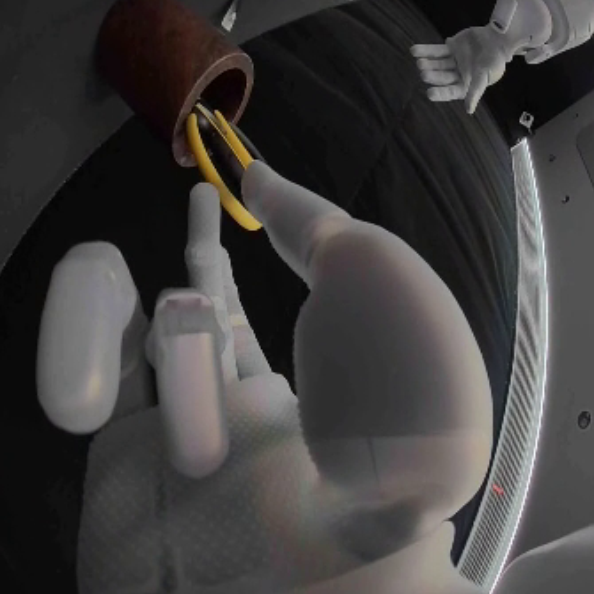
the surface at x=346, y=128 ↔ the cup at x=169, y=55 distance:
0.795 m.
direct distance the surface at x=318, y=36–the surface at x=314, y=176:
0.622 m.
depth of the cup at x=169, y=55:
0.108 m.
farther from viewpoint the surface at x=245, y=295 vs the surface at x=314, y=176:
The surface at x=314, y=176.
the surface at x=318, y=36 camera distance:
0.781 m.
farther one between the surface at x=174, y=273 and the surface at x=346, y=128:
The surface at x=346, y=128.
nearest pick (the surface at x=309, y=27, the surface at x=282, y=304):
The surface at x=282, y=304.
